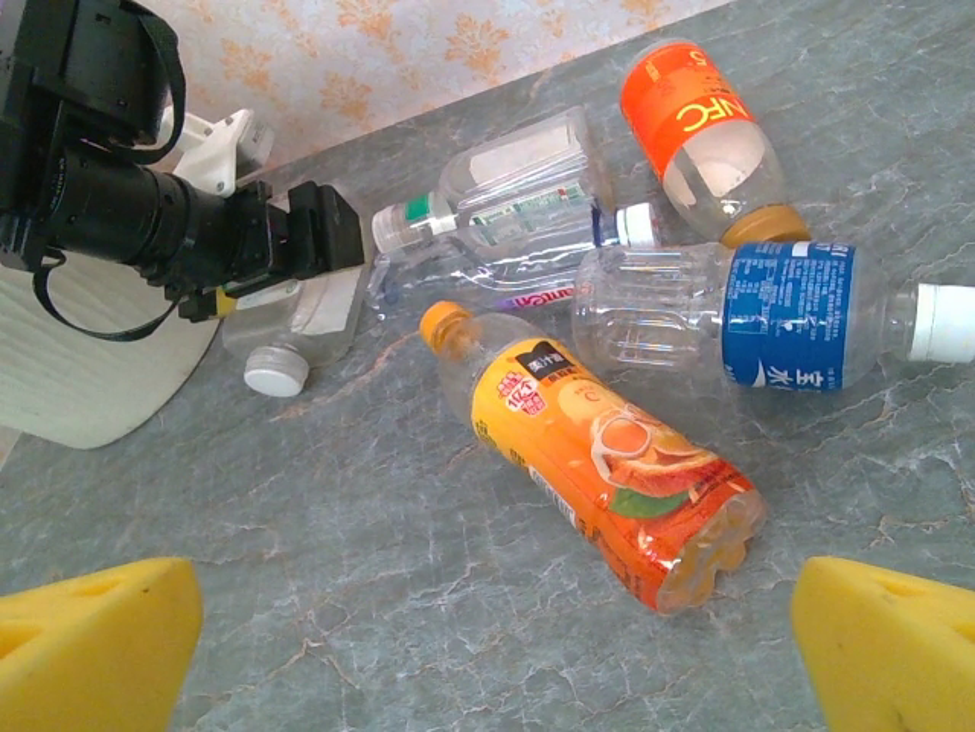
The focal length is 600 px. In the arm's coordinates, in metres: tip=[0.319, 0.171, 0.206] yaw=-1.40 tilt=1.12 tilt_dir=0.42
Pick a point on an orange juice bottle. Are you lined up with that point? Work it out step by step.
Orange juice bottle: pixel (668, 511)
Where the gripper would land if lowered straight down: (715, 698)
Error right in the picture ≈ 0.005 m (measured in the arm's xy plane; from this camera angle, the point appears left of the landing spot)
Error up in the picture ≈ 0.055 m
Picture right, in the arm's axes = (cos(yaw), sin(yaw)) = (cos(-1.40), sin(-1.40)) = (0.170, -0.985)
Picture up, in the arm's axes = (-sin(yaw), cos(yaw)) = (0.985, 0.170)
Move = error right * picture right + error up * picture up = 0.005 * (0.170, -0.985) + 0.055 * (0.985, 0.170) = (0.055, 0.004) m
Target = tip + move = (0.319, 0.171) + (0.055, 0.004) = (0.374, 0.175) m
Length of the move = sqrt(0.055^2 + 0.004^2) = 0.055 m
Lined up (within 0.02 m)? 0.055 >= 0.02, so no
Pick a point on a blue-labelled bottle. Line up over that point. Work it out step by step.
Blue-labelled bottle: pixel (800, 316)
Where the gripper would land if lowered straight down: (715, 698)
Error right in the picture ≈ 0.069 m
Error up in the picture ≈ 0.123 m
Picture right, in the arm's axes = (cos(yaw), sin(yaw)) = (cos(-1.40), sin(-1.40)) = (0.170, -0.985)
Picture up, in the arm's axes = (-sin(yaw), cos(yaw)) = (0.985, 0.170)
Move = error right * picture right + error up * picture up = 0.069 * (0.170, -0.985) + 0.123 * (0.985, 0.170) = (0.133, -0.047) m
Target = tip + move = (0.319, 0.171) + (0.133, -0.047) = (0.452, 0.124) m
Length of the move = sqrt(0.133^2 + (-0.047)^2) = 0.141 m
Lined up before moving (within 0.02 m)? 0.141 >= 0.02, so no
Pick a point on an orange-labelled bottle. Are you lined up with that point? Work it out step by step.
Orange-labelled bottle: pixel (712, 159)
Where the gripper would land if lowered straight down: (715, 698)
Error right in the picture ≈ 0.057 m
Error up in the picture ≈ 0.236 m
Picture right, in the arm's axes = (cos(yaw), sin(yaw)) = (cos(-1.40), sin(-1.40)) = (0.170, -0.985)
Picture up, in the arm's axes = (-sin(yaw), cos(yaw)) = (0.985, 0.170)
Move = error right * picture right + error up * picture up = 0.057 * (0.170, -0.985) + 0.236 * (0.985, 0.170) = (0.242, -0.016) m
Target = tip + move = (0.319, 0.171) + (0.242, -0.016) = (0.561, 0.155) m
Length of the move = sqrt(0.242^2 + (-0.016)^2) = 0.243 m
Lined up (within 0.02 m)? 0.243 >= 0.02, so no
